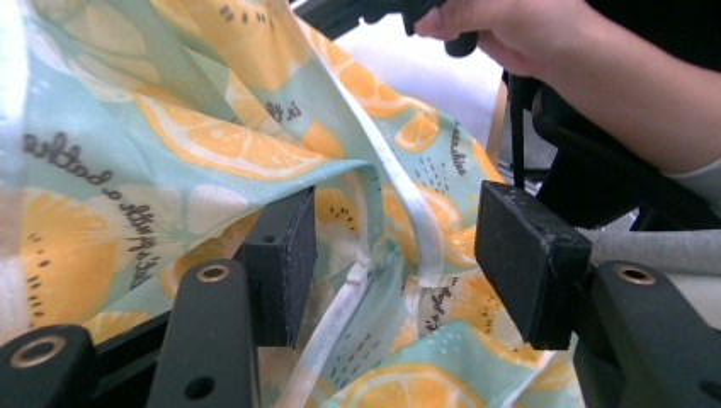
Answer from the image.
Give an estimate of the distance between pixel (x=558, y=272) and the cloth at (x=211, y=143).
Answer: 97mm
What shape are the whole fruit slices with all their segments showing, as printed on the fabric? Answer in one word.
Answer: Round
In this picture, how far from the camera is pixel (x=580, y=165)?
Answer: 352mm
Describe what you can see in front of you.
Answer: A crumpled light blue-green cloth with a yellow and orange fruit print, dark script lettering and pale edging fills much of the view between my two black gripper jaws. At the upper right, a person's bare forearm and hand reach in, holding a black object. A pale surface and some dark items are partly visible behind the cloth.
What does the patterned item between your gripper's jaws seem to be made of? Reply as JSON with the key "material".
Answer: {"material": "fabric"}
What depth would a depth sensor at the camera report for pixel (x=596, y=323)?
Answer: 69mm
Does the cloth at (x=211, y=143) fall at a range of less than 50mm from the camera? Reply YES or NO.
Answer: NO
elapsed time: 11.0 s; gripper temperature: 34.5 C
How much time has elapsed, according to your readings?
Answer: 11.0 seconds
